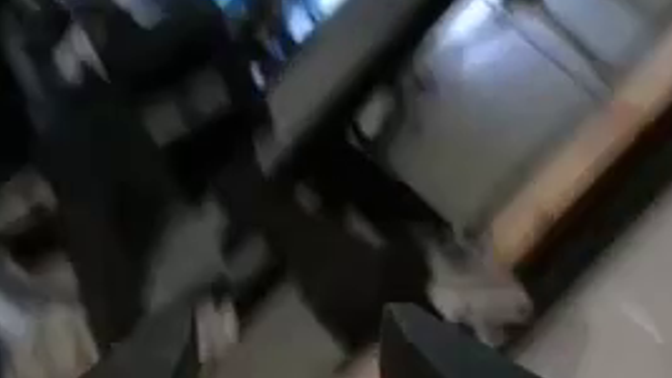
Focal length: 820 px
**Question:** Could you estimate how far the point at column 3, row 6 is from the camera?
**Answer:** 242 millimetres

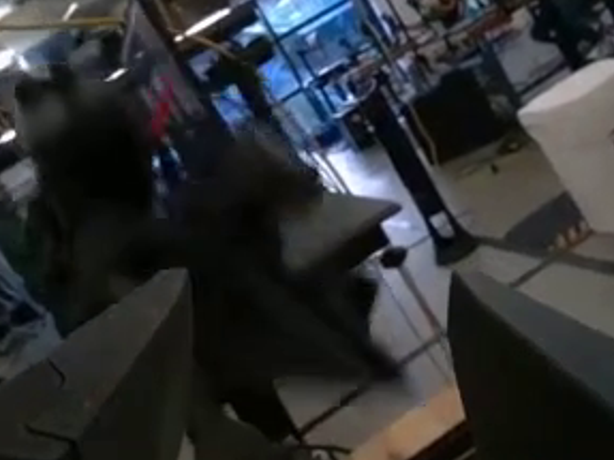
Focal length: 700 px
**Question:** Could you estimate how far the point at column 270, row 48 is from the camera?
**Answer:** 4936 millimetres

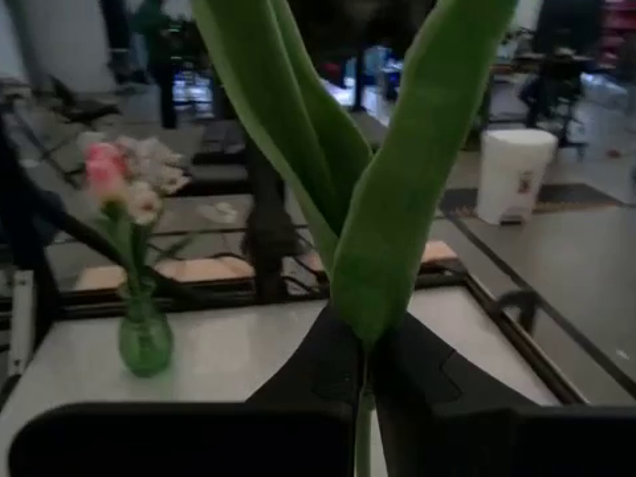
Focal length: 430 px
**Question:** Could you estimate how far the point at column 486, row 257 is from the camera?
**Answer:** 2640 millimetres

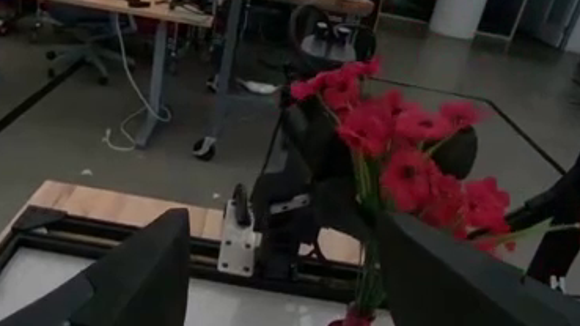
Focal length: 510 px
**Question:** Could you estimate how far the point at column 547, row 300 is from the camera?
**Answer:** 71 millimetres

